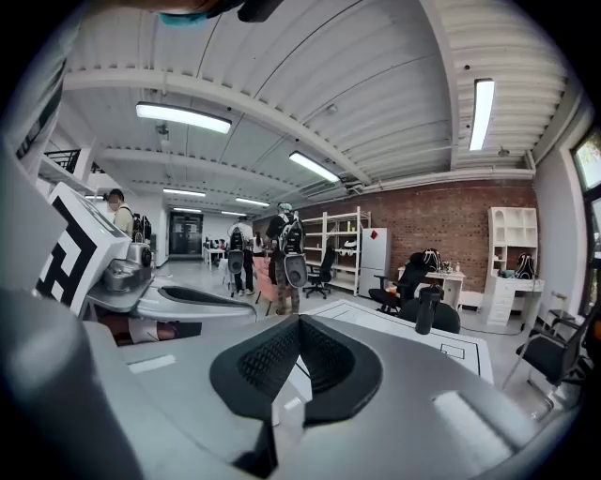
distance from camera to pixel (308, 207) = 4.998 meters.
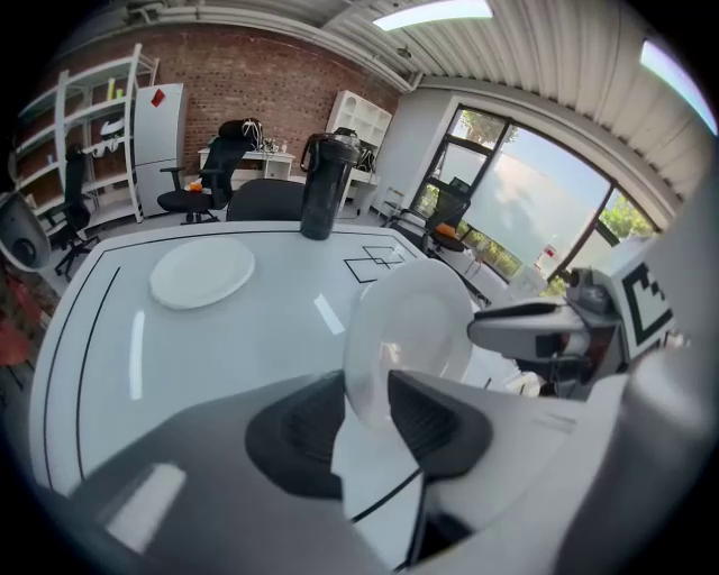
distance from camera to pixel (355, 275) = 0.300 meters.
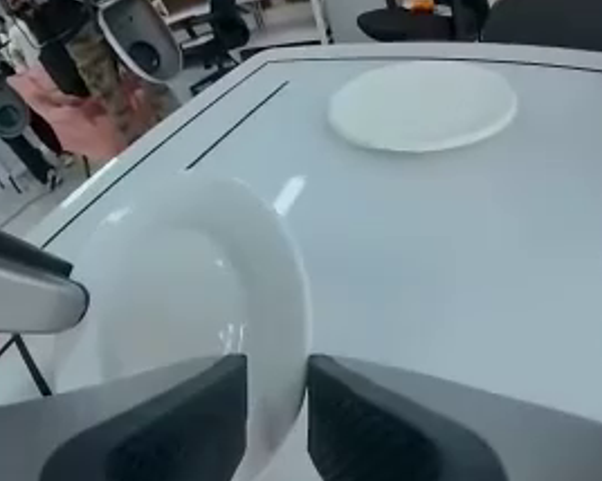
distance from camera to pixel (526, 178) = 0.187 meters.
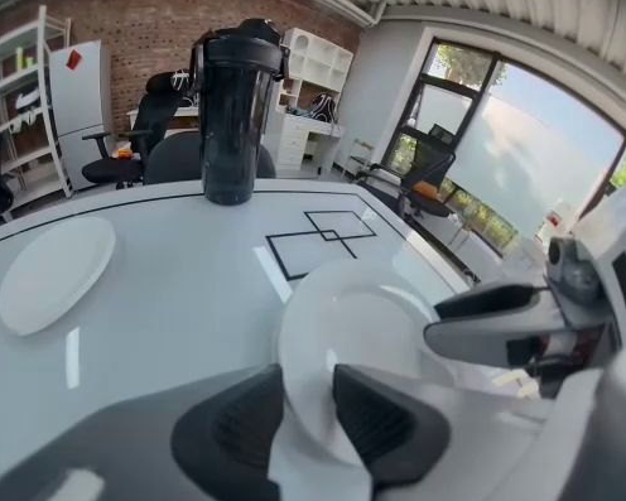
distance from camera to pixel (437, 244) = 2.209 meters.
